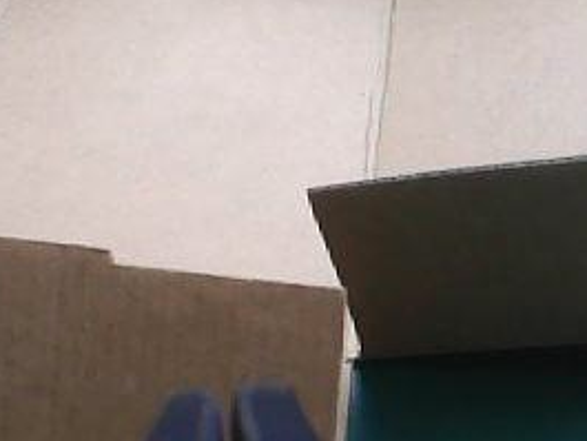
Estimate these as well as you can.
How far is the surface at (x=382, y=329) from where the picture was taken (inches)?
13 inches
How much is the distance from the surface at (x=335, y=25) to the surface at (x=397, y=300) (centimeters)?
18 centimeters
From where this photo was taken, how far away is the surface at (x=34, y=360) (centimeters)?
26 centimeters
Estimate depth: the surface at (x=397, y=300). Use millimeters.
322 millimeters
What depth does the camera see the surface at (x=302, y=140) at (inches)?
16 inches
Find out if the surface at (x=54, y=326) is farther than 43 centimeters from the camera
No
